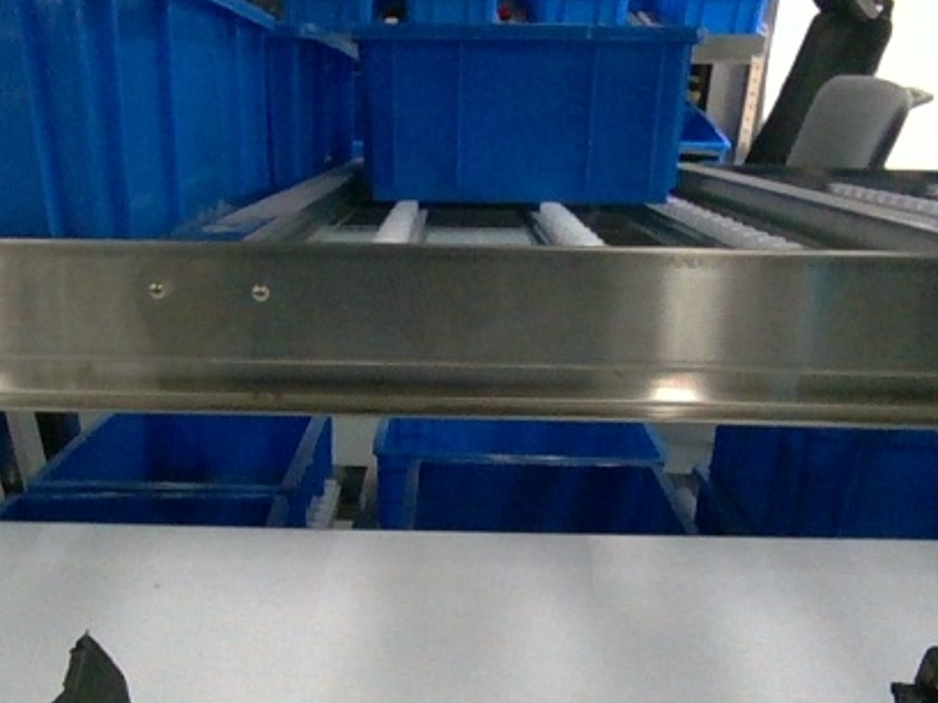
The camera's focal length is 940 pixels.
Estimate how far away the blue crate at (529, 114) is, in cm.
91.0
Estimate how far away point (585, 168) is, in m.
0.917
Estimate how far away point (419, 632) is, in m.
0.506
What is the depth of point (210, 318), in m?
0.513
